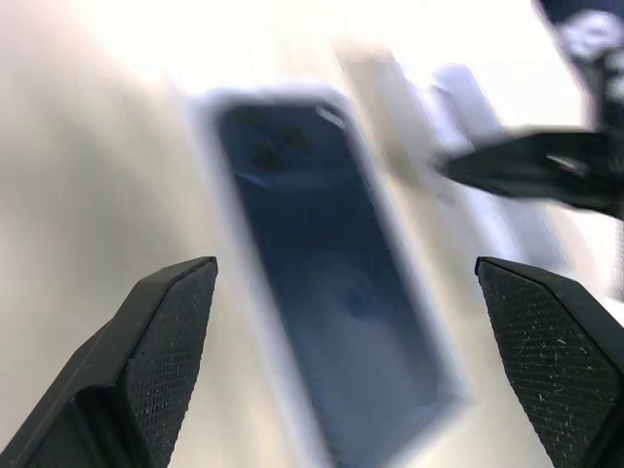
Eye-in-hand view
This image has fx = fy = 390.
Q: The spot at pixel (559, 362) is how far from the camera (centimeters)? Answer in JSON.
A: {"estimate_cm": 6.9}
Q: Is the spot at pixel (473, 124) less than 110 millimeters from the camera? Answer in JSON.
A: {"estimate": false}
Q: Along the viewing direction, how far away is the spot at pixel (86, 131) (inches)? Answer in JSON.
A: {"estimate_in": 5.6}
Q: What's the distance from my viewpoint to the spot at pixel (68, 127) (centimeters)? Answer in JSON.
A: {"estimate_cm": 13.9}
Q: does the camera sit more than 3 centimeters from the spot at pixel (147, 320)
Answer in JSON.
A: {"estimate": true}
